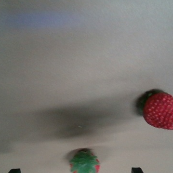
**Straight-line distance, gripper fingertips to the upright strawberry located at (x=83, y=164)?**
2.4 centimeters.

